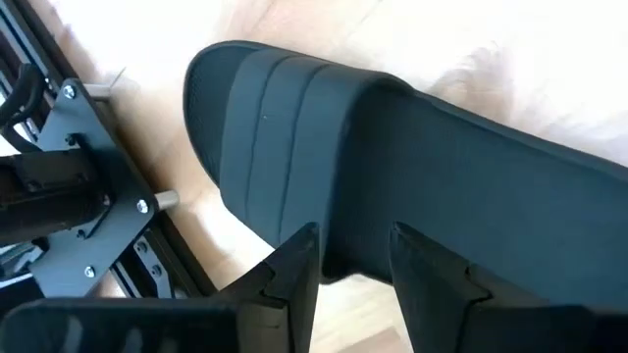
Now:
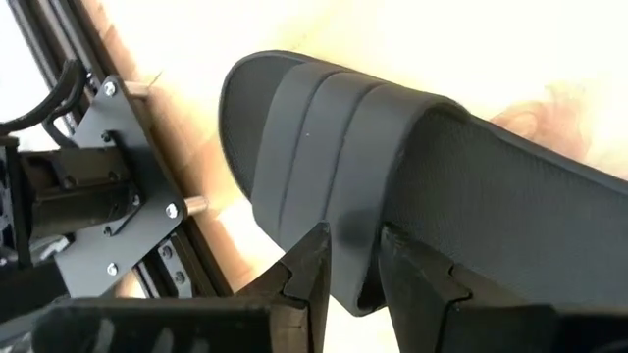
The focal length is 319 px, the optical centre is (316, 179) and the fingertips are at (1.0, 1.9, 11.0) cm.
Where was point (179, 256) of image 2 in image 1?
[154, 250]
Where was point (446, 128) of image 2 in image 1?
[391, 103]
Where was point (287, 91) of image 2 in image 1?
[243, 80]
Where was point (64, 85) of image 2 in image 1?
[21, 91]
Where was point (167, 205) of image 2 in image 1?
[137, 201]
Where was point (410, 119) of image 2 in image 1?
[352, 97]
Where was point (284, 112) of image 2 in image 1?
[242, 99]
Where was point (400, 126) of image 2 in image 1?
[344, 105]
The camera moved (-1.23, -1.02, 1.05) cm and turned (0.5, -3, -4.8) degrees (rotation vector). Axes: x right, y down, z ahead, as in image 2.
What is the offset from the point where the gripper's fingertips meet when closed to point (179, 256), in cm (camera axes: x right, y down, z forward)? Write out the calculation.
In image 1: (154, 250)
Lens distortion: small
Corrected for the turn = (154, 250) rotated by (-0.5, 3, 4.8) degrees = (169, 238)
Disparity in y = 238 - 256 = -18 px
Pixels from centre = 238 - 179 = 59 px
Depth = (focal length · move down - pixels from centre · move ahead) / disparity = (319 · (-1.02) - 59 · 1.05) / (-18) = (-325.38 - 61.95) / (-18) = -387.33 / (-18) = 21.5 cm
Right of the camera ≈ -9.4 cm
Down from the camera ≈ 5.2 cm
From the fingertips = (right, down, depth) - fingertips = (-9.4, 5.2, 21.5) - (1.0, 1.9, 11.0) = (-10.4, 3.3, 10.5) cm
Would the fingertips close on that exact spot? no
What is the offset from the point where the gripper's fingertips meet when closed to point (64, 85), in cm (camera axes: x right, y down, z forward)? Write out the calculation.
In image 1: (21, 91)
Lens distortion: small
Corrected for the turn = (21, 91) rotated by (-0.5, 3, 4.8) degrees = (59, 75)
Disparity in y = 75 - 85 = -10 px
Pixels from centre = 75 - 179 = -104 px
Depth = (focal length · move down - pixels from centre · move ahead) / disparity = (319 · (-1.02) - (-104) · 1.05) / (-10) = (-325.38 - (-109.2)) / (-10) = -216.18 / (-10) = 21.6 cm
Right of the camera ≈ -17.4 cm
Down from the camera ≈ -6.5 cm
From the fingertips = (right, down, depth) - fingertips = (-17.4, -6.5, 21.6) - (1.0, 1.9, 11.0) = (-18.4, -8.4, 10.6) cm
Would the fingertips close on that exact spot? no
